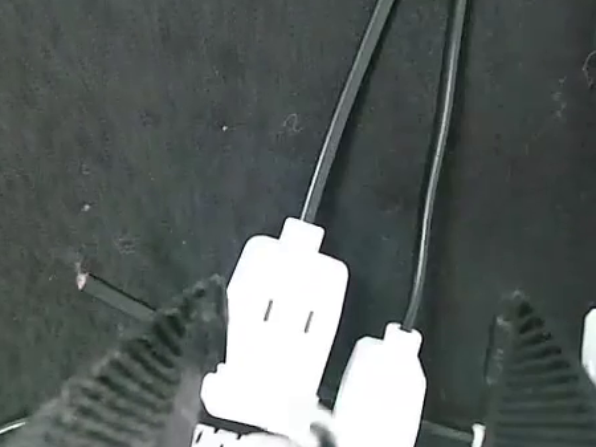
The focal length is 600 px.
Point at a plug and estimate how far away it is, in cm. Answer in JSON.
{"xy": [378, 411], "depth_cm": 15.5}
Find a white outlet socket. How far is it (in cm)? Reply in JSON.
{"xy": [282, 325], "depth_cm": 15.7}
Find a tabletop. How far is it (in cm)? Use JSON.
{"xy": [65, 60], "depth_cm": 17.3}
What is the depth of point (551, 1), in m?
0.174
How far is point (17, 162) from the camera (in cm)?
17.6
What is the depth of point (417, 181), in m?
0.178
